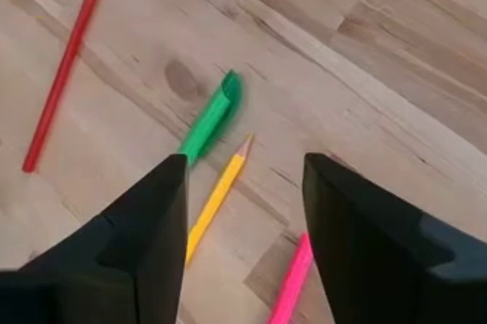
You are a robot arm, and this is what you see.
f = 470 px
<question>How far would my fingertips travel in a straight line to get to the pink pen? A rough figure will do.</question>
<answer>16 cm</answer>
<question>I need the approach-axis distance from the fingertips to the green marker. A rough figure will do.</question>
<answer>15 cm</answer>
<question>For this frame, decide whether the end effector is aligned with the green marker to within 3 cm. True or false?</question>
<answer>false</answer>
